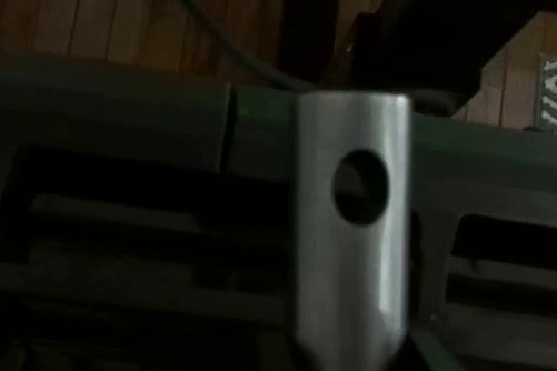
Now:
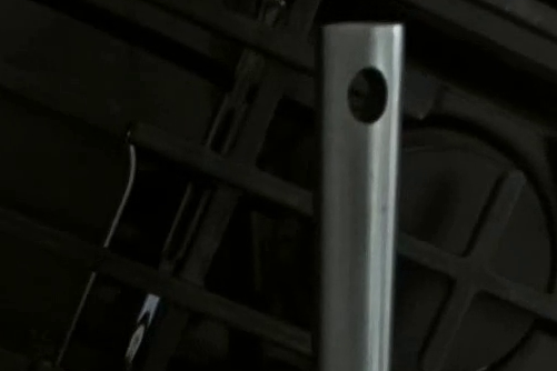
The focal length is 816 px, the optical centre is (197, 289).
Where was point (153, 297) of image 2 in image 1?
out of view
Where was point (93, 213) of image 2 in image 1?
out of view
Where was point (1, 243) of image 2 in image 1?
out of view
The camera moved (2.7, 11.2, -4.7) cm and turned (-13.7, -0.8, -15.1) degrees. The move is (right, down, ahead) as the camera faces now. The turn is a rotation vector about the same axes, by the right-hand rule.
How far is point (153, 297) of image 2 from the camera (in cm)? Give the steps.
In image 1: out of view, so can't triangulate
Estimated depth ≈ 32.7 cm
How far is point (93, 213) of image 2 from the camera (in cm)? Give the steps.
In image 1: out of view, so can't triangulate
Estimated depth ≈ 34.6 cm
